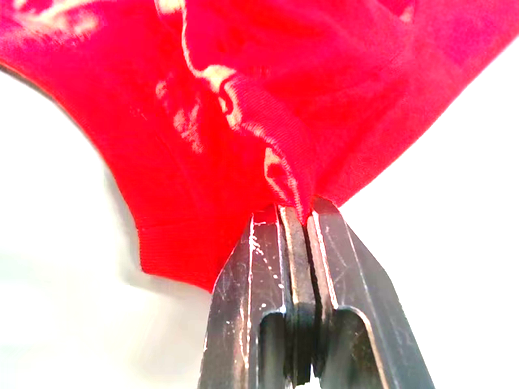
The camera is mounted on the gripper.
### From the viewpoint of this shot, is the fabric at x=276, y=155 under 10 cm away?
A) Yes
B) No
A) Yes

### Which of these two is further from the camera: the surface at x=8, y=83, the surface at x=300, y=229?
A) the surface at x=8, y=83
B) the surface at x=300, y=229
A) the surface at x=8, y=83

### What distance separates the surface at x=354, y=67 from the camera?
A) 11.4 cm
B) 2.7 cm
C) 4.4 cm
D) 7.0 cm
A) 11.4 cm

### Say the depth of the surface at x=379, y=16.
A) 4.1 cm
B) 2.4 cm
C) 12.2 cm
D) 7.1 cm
C) 12.2 cm

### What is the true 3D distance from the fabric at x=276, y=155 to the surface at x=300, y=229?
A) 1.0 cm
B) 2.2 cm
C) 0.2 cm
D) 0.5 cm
B) 2.2 cm

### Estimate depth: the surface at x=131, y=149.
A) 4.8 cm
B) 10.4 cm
B) 10.4 cm

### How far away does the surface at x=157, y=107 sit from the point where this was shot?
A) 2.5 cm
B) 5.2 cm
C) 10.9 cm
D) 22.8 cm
C) 10.9 cm

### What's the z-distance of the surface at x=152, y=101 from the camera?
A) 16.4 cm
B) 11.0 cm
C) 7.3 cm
B) 11.0 cm

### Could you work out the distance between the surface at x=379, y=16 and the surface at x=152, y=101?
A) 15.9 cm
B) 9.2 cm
B) 9.2 cm

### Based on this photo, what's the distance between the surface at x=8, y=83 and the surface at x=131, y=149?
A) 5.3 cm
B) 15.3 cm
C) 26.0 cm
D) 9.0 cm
A) 5.3 cm

